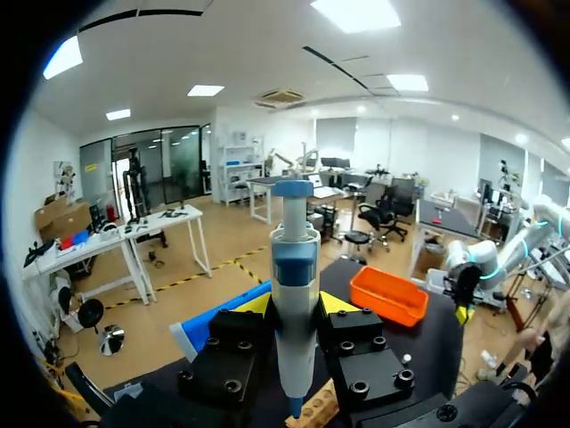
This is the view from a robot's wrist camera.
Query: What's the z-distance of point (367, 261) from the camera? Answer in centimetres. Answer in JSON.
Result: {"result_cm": 223.3}
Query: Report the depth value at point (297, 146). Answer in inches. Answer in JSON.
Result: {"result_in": 233.2}
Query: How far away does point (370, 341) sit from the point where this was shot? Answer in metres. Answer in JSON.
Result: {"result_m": 0.069}
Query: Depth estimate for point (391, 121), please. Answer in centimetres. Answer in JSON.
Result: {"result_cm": 417.0}
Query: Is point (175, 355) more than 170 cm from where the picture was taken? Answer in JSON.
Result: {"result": false}
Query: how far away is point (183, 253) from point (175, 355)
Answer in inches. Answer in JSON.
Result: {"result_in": 63.4}
